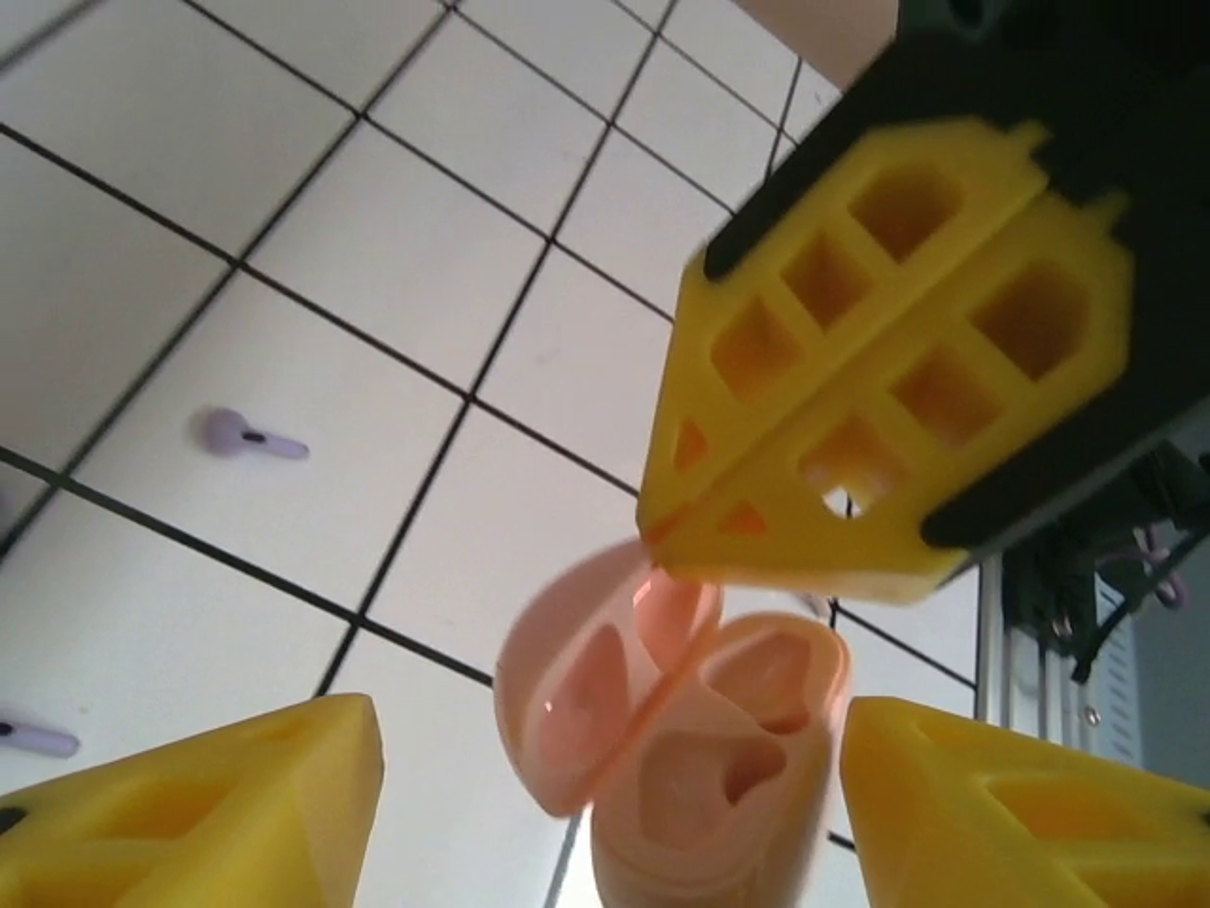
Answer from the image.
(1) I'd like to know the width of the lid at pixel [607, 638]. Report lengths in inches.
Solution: 0.9 in
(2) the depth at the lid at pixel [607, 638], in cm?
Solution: 9.4 cm
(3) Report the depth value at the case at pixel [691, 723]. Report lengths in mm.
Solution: 95 mm
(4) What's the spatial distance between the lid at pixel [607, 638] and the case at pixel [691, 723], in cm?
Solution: 1.5 cm
